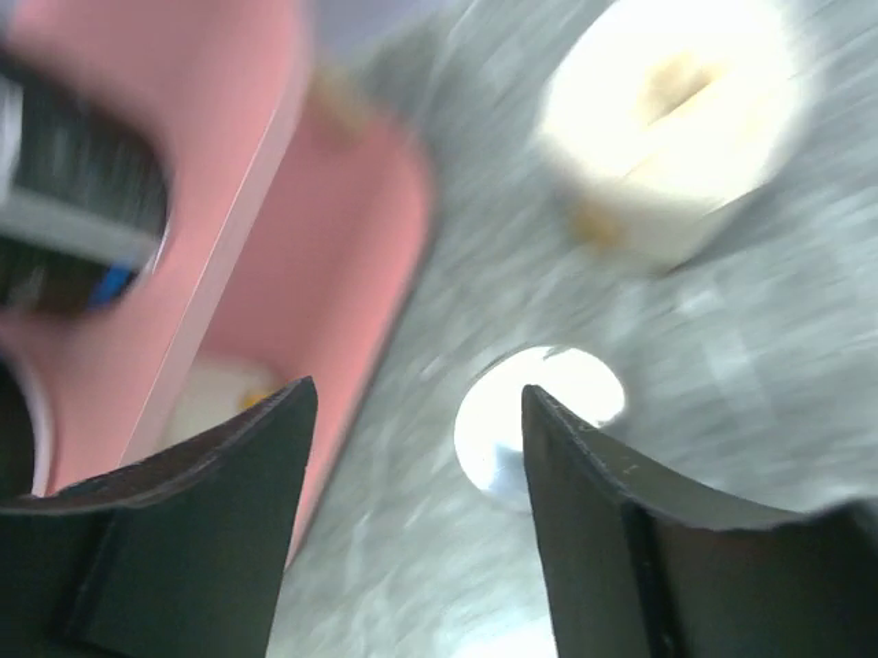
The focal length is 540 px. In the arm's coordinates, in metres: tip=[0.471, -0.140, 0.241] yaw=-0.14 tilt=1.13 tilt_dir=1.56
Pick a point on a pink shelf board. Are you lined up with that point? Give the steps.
Pink shelf board: at (209, 74)
Where the gripper would land if it went straight down: (487, 422)
Offset right in the image ≈ -0.100 m
Offset up in the image ≈ 0.138 m
Image right, in the arm's axes = (cos(yaw), sin(yaw)) = (cos(-0.14), sin(-0.14)) = (0.990, -0.140)
Image up, in the arm's axes = (-sin(yaw), cos(yaw)) = (0.140, 0.990)
Move = offset right · image right + offset up · image up = -0.100 · (0.990, -0.140) + 0.138 · (0.140, 0.990) = (-0.080, 0.151) m
New position = tip + move = (0.471, -0.140) + (-0.080, 0.151) = (0.391, 0.011) m
Length of the move = √((-0.080)² + 0.151²) = 0.171 m
Lined up (within 0.02 m)? 0.171 ≥ 0.02, so no
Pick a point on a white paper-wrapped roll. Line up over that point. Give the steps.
White paper-wrapped roll: at (678, 102)
Where the gripper would land if it went straight down: (487, 422)
Offset right in the image ≈ 0.093 m
Offset up in the image ≈ 0.143 m
Image right, in the arm's axes = (cos(yaw), sin(yaw)) = (cos(-0.14), sin(-0.14)) = (0.990, -0.140)
Image up, in the arm's axes = (-sin(yaw), cos(yaw)) = (0.140, 0.990)
Move = offset right · image right + offset up · image up = 0.093 · (0.990, -0.140) + 0.143 · (0.140, 0.990) = (0.112, 0.129) m
New position = tip + move = (0.471, -0.140) + (0.112, 0.129) = (0.583, -0.011) m
Length of the move = √(0.112² + 0.129²) = 0.171 m
Lined up to begin with (within 0.02 m)? 0.171 ≥ 0.02, so no
